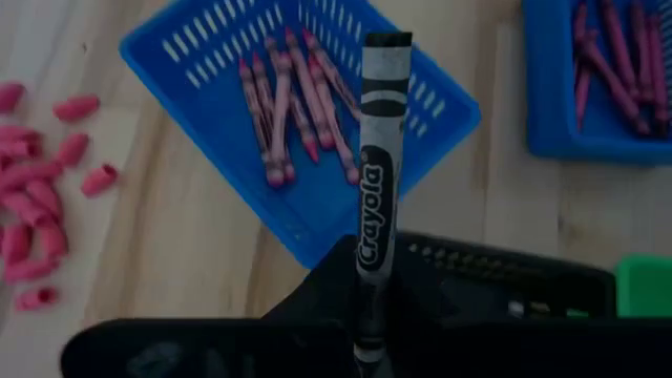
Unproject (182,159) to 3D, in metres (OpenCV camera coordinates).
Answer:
(-0.100, -0.021, 0.218)

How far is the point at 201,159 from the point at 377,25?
5.26 inches

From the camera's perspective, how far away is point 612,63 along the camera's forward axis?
0.230 metres

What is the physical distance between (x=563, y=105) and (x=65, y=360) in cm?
20.5

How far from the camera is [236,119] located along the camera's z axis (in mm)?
220

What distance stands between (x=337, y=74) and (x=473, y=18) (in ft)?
0.360

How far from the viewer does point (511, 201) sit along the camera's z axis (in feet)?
0.704

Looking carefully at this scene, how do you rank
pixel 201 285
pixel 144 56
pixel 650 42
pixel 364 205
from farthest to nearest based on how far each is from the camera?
pixel 650 42 → pixel 201 285 → pixel 144 56 → pixel 364 205

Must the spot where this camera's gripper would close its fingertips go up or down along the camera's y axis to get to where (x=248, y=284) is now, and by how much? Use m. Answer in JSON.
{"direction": "down", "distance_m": 0.036}

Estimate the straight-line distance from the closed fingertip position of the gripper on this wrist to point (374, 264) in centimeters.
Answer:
3.5

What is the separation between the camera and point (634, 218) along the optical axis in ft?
0.698

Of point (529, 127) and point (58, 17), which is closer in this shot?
point (529, 127)

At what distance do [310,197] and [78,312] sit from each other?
0.501 feet

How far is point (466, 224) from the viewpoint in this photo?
0.694ft

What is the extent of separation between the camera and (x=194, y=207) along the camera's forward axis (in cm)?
21.2

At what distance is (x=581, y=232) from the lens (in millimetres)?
211

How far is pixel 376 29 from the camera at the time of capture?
178mm

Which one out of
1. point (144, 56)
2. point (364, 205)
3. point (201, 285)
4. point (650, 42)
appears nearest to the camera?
point (364, 205)

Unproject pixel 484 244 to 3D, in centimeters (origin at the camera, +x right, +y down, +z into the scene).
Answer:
(9.0, 3.2, 20.9)

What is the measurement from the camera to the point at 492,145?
222mm

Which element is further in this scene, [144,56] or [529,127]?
[529,127]

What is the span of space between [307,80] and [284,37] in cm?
3.8

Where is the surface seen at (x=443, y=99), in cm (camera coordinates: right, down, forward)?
(5.4, -4.8, 17.4)

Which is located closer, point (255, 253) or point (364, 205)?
point (364, 205)

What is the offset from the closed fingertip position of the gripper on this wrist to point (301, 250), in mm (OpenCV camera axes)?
(-26, 7, 42)

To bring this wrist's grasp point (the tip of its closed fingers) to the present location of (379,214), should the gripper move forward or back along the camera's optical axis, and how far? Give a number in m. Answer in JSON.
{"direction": "back", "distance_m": 0.040}

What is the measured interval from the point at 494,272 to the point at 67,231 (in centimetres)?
25.1
